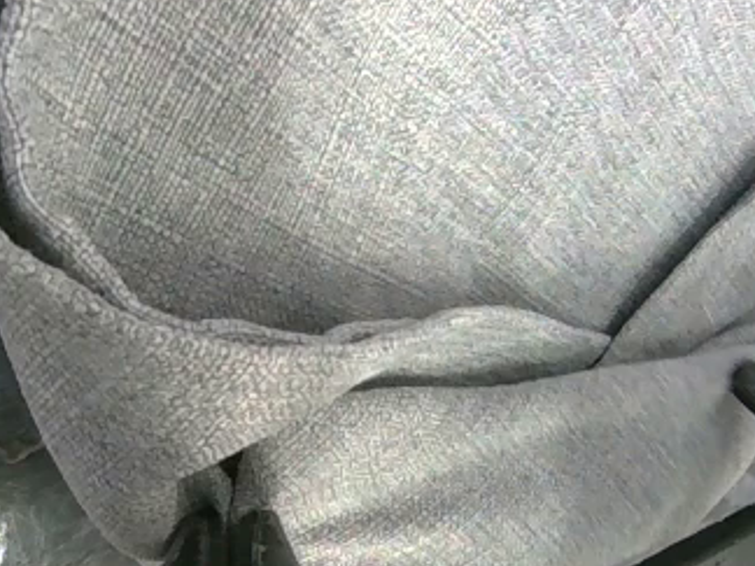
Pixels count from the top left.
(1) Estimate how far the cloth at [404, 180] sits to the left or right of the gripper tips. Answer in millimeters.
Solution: 25 right
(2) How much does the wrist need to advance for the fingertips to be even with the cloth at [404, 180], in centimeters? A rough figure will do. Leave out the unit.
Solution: 3
